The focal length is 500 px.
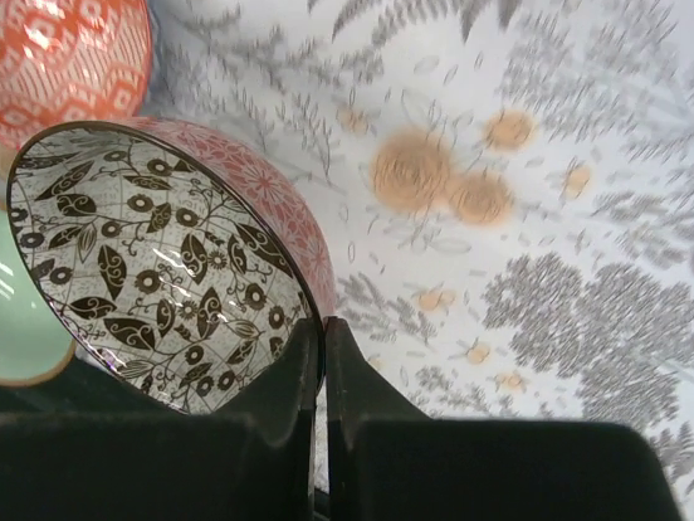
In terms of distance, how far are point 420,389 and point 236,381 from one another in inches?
6.65

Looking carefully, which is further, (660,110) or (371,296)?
(371,296)

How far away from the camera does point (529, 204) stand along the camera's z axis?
0.904 feet

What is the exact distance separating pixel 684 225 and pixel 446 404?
17.2 centimetres

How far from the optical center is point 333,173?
0.931ft

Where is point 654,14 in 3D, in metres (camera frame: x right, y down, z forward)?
(0.145, -0.116, 0.237)

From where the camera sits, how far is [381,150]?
0.276 m

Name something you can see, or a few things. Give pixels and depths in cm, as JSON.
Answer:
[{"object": "dark grey patterned bowl", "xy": [159, 267], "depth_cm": 19.7}, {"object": "orange-red bowl", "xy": [40, 34], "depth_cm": 26.3}, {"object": "pink-red bowl", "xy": [283, 200], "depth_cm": 14.4}]

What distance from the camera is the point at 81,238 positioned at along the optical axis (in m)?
0.179

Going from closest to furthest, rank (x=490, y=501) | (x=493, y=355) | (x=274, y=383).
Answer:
(x=490, y=501) < (x=274, y=383) < (x=493, y=355)

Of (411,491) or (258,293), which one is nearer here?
(411,491)

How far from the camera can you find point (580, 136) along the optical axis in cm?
26.0

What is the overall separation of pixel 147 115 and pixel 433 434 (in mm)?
298

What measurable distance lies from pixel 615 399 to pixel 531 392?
50mm

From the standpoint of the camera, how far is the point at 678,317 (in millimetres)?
286

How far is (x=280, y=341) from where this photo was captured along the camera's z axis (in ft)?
0.609

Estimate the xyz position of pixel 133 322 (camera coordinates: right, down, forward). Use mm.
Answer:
(-85, 25, 194)

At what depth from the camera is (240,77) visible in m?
0.271
